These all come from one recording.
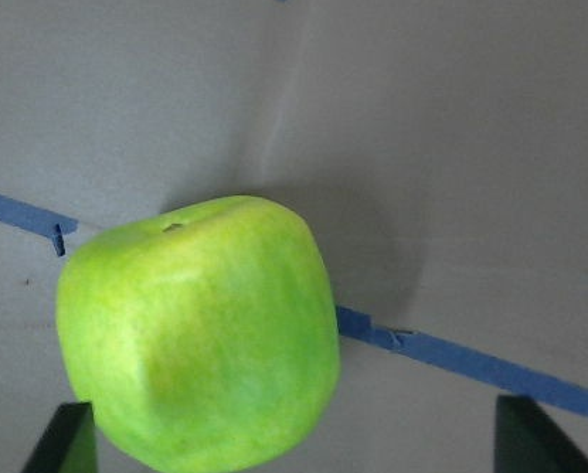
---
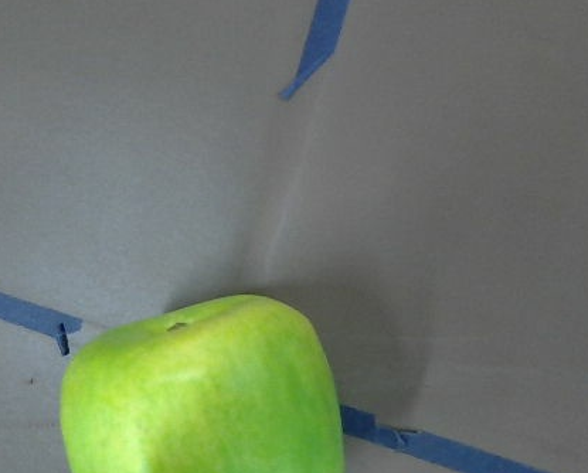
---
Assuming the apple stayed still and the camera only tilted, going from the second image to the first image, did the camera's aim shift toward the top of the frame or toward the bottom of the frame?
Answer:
toward the bottom of the frame
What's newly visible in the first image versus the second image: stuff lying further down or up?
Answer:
down
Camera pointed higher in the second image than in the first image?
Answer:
yes
